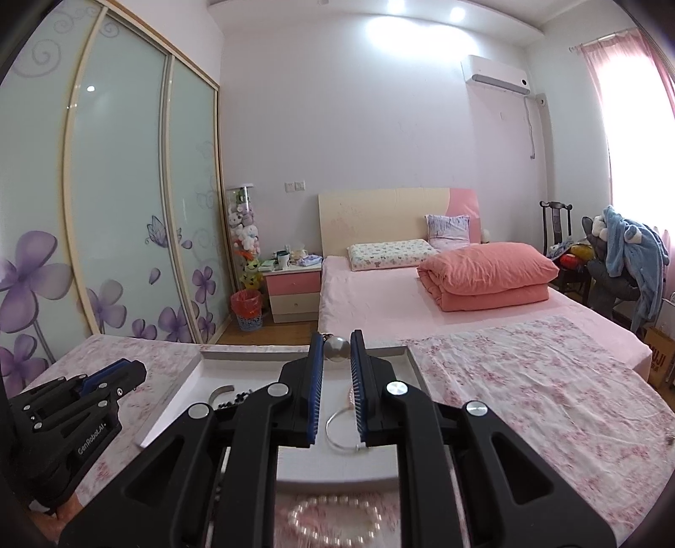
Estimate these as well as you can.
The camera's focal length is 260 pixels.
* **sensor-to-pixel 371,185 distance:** 2184 mm
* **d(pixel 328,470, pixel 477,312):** 1122 mm
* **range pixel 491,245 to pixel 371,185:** 1256 mm
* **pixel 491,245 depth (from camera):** 1238 mm
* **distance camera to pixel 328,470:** 200 mm
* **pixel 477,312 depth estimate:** 1098 mm
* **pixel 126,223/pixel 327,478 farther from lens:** pixel 126,223
